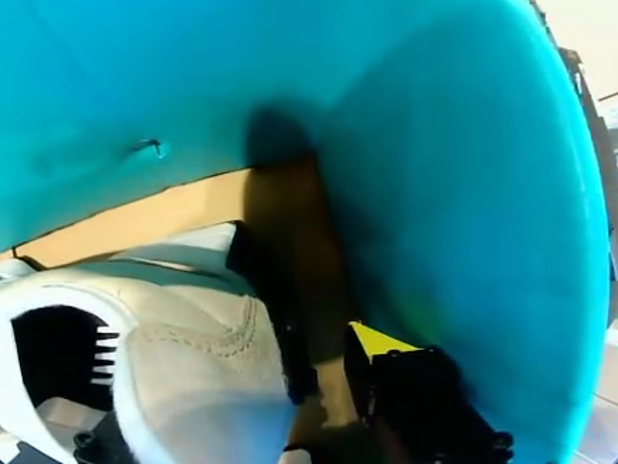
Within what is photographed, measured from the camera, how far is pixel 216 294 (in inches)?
3.22

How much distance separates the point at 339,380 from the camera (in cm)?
16.1

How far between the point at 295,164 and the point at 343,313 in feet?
0.281

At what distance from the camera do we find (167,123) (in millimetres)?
83

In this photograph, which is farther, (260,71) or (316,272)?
(316,272)

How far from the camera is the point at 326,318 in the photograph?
0.159 metres

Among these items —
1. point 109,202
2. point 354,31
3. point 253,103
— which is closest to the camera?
point 354,31

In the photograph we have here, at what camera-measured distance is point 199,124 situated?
92 millimetres

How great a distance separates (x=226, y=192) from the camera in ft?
0.491

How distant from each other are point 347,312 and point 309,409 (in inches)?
2.67

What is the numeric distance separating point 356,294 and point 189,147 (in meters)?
0.109

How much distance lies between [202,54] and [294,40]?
0.023m

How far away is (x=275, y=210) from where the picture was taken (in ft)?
0.504

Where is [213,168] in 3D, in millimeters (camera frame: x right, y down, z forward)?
(-46, -31, 136)

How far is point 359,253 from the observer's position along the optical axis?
0.431 feet

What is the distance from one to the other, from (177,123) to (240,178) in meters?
0.066

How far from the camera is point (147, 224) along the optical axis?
0.470ft

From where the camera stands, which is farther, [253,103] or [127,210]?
[127,210]

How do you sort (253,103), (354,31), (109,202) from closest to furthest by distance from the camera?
(354,31), (253,103), (109,202)

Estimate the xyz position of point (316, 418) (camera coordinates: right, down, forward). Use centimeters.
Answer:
(0.6, 11.7, 16.0)

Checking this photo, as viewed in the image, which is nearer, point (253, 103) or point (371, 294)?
point (253, 103)

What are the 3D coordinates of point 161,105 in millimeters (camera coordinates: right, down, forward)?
(-43, -36, 73)
